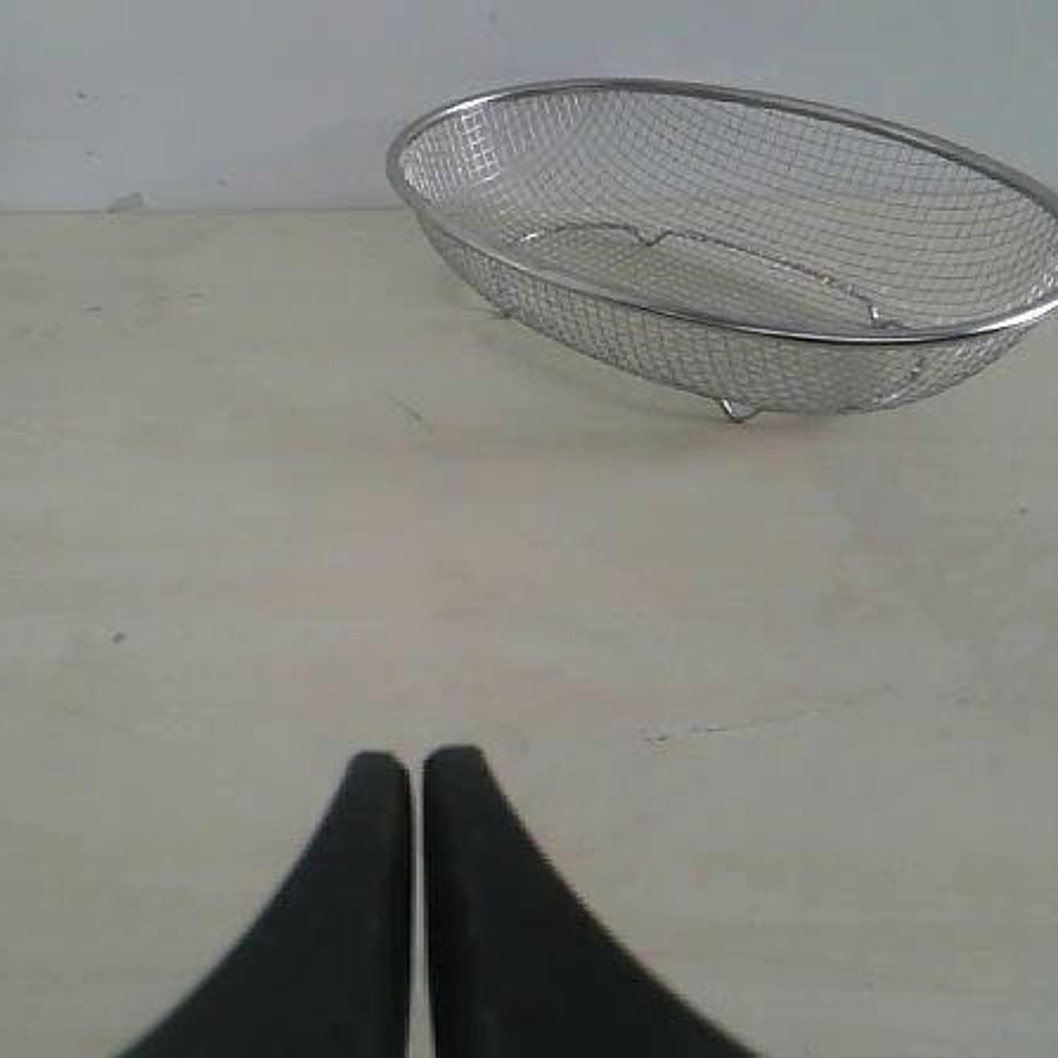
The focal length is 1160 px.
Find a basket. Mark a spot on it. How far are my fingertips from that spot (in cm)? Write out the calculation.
Where the fingertips would meet: pixel (415, 827), depth ≈ 12.0 cm
Basket: pixel (751, 249), depth ≈ 61.7 cm
Forward = object depth - fingertip depth = 61.7 - 12.0 = 49.7 cm
Right of the fingertips ≈ 17.5 cm
Down from the fingertips ≈ -17.3 cm
Straight-line distance = sqrt(forward^2 + right^2 + down^2) = sqrt(49.7^2 + 17.5^2 + (-17.3)^2) = 55.5 cm
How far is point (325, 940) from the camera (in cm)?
8.1
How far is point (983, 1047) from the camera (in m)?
0.27
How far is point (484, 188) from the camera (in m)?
0.63
